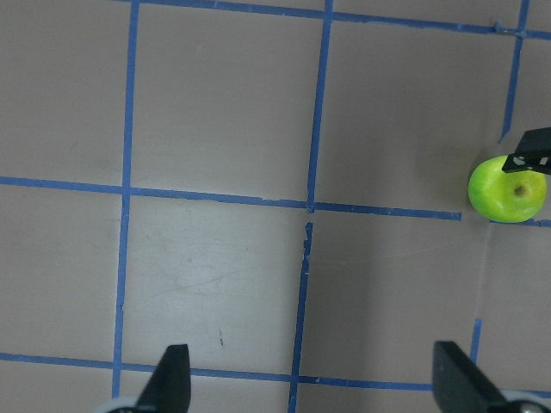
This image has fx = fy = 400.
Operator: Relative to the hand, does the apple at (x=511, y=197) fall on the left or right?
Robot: Right.
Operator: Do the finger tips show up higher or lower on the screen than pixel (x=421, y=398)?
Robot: Higher.
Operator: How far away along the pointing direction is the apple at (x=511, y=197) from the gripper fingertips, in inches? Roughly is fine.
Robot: 12 in.
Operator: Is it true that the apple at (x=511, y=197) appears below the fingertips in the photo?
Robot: No.
